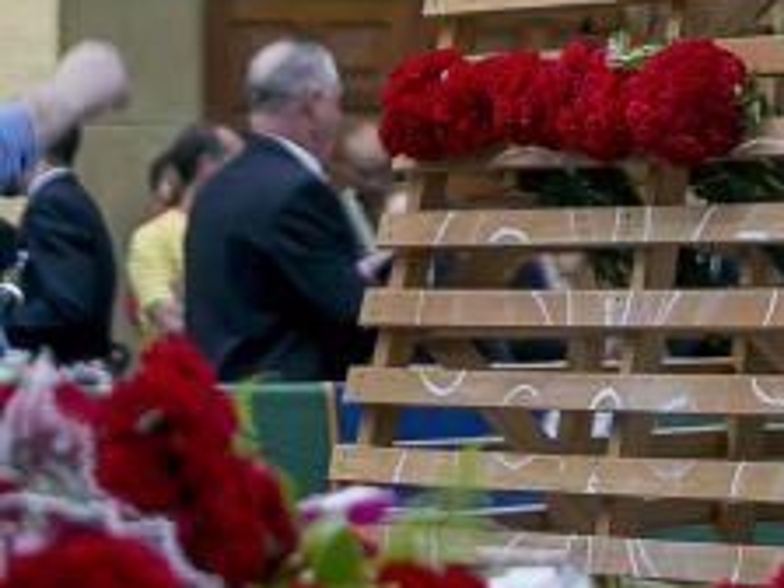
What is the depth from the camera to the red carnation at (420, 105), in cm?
1494.6
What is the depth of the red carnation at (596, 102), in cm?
1406.3
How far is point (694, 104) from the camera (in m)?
13.65
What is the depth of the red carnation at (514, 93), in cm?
1457.7
